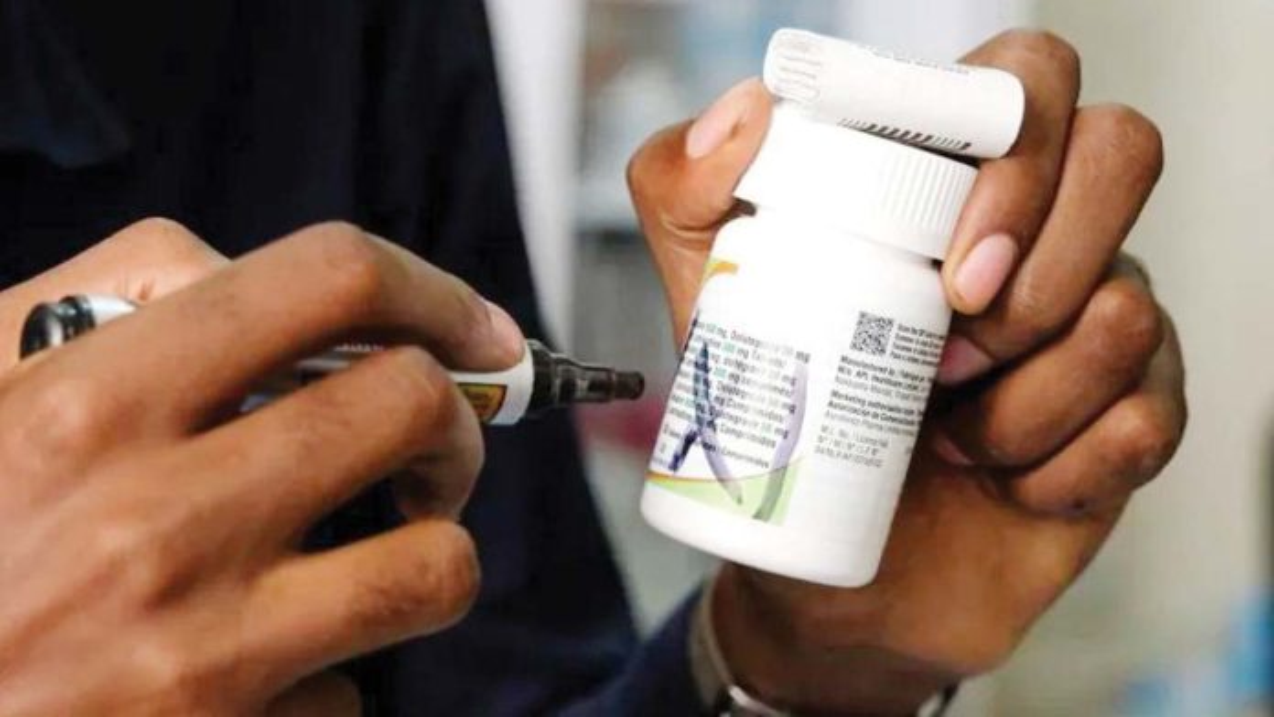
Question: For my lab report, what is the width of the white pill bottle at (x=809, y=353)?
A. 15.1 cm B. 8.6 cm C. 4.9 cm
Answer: C.

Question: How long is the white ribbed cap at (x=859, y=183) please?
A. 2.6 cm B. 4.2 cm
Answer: B.

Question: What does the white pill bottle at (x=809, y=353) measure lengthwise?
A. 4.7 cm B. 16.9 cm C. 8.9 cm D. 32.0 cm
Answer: C.

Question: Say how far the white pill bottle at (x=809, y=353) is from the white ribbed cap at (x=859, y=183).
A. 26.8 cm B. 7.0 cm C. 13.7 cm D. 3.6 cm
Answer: D.

